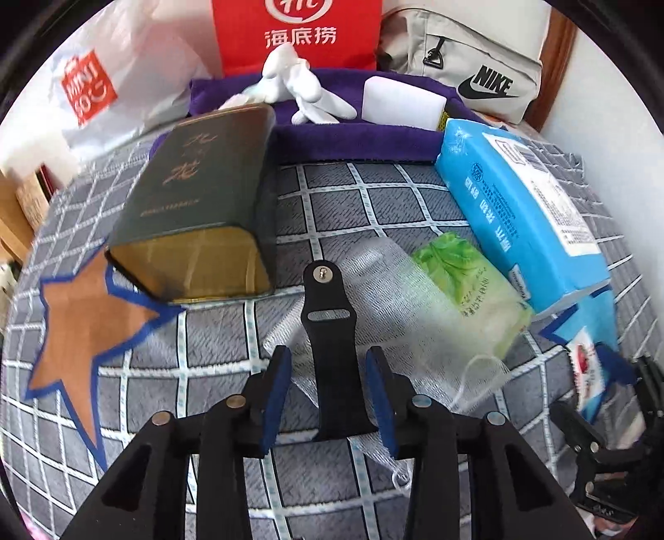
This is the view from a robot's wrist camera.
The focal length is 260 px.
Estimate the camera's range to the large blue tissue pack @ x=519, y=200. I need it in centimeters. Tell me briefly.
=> Looking through the camera, the large blue tissue pack @ x=519, y=200 is about 11.3 cm away.
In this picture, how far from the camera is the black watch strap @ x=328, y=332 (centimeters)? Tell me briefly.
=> Seen from the camera, the black watch strap @ x=328, y=332 lies at a depth of 12.2 cm.
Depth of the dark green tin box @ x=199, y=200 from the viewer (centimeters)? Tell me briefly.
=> From the viewpoint of this photo, the dark green tin box @ x=199, y=200 is 9.1 cm away.
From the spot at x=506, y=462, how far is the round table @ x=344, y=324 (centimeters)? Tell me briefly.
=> This photo doesn't show any round table.
